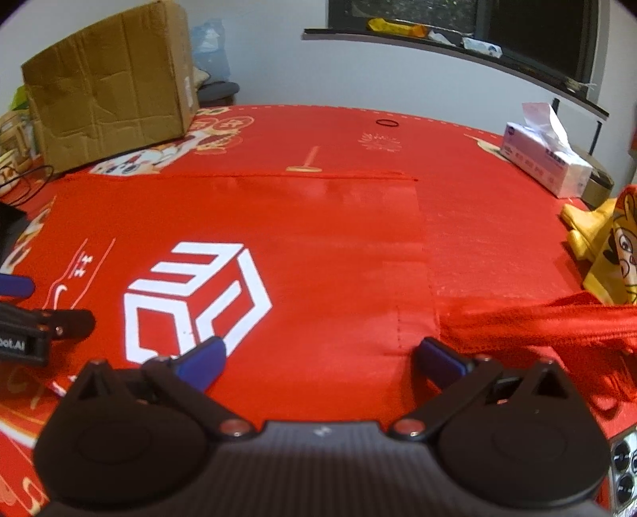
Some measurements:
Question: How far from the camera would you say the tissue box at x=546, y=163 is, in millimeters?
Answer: 308 mm

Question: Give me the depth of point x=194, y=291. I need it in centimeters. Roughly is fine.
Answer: 17 cm

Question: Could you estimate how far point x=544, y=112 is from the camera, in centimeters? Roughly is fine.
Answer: 29 cm

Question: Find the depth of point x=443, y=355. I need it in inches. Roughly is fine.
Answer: 4 in

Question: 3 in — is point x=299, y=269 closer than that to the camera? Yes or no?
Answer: no

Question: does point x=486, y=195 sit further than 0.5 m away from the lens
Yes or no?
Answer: no

